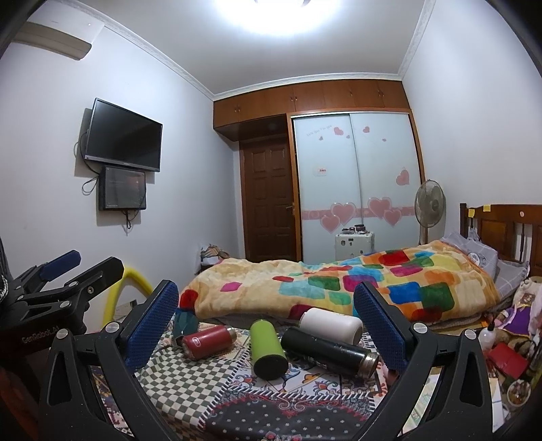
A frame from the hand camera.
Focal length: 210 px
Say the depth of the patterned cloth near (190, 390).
0.28 m

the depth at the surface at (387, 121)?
1.94 m

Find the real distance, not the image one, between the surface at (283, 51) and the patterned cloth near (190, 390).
2.52 m

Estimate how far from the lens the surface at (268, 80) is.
2.24 m

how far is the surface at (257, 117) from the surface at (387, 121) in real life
1.59 m

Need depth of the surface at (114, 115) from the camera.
1.03 m

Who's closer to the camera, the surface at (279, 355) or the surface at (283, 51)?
The surface at (279, 355)

